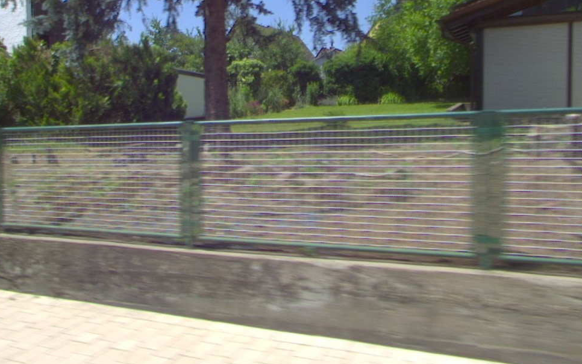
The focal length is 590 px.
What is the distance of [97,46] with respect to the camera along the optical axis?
44.2 ft

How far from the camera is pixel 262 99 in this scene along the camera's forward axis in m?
31.0

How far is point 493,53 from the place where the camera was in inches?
601

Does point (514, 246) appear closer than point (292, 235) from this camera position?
Yes

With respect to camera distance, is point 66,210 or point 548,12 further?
point 548,12

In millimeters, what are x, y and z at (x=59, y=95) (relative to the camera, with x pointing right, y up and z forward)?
(-5435, 1934, 13243)

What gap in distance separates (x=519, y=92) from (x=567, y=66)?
1.15 m

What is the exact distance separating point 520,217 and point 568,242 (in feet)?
1.60

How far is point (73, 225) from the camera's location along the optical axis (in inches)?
200

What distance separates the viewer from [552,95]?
14.9 metres

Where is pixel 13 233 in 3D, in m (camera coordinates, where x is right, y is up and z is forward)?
(-2.46, -0.45, 5.02)

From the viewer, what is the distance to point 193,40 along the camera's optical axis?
41.1 meters

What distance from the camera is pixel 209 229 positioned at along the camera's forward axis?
15.8ft

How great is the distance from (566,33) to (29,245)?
13.7m

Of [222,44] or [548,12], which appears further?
[548,12]

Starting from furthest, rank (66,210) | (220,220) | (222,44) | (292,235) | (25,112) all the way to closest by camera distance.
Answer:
(25,112)
(222,44)
(66,210)
(220,220)
(292,235)

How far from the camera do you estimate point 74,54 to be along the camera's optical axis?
41.0 ft

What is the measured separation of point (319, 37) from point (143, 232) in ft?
35.7

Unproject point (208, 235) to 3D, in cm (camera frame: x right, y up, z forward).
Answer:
(-66, -40, 462)

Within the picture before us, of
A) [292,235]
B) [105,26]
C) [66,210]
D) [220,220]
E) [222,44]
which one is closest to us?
[292,235]

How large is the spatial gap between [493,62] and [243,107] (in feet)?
42.6

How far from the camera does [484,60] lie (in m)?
15.3

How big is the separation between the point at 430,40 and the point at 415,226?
24000mm
